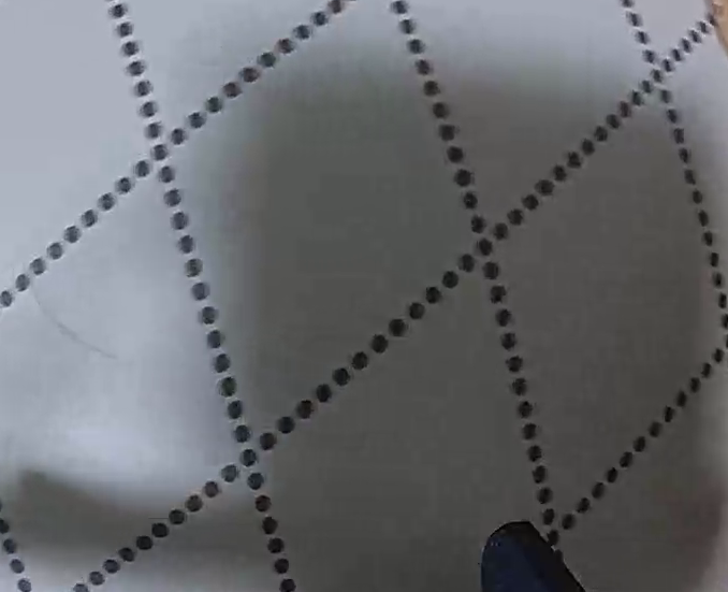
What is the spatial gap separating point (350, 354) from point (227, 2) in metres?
0.092

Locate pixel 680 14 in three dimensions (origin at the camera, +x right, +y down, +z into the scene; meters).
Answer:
(0.098, -0.083, 0.169)

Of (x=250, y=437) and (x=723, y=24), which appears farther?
(x=723, y=24)

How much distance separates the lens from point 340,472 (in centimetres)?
15.2

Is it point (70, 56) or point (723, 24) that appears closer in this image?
point (70, 56)

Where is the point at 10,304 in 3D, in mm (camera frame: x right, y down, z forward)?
(-84, 1, 142)

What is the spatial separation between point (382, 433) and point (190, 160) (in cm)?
7.9

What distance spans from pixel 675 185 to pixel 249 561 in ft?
0.489

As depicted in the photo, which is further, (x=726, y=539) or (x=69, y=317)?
(x=726, y=539)

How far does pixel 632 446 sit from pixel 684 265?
0.050 m

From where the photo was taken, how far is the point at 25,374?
0.467 ft

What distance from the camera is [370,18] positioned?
0.156 metres

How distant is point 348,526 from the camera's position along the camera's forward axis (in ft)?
0.499

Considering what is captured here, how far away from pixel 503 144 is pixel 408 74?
2.9cm

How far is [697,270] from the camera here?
167 mm

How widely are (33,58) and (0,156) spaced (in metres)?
0.027

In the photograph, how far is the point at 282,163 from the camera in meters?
0.152

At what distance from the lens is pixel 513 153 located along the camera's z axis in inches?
6.29

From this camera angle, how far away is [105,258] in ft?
0.479

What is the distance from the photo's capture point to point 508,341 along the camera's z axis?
0.158m

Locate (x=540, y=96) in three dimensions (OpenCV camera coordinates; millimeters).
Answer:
(47, -51, 161)
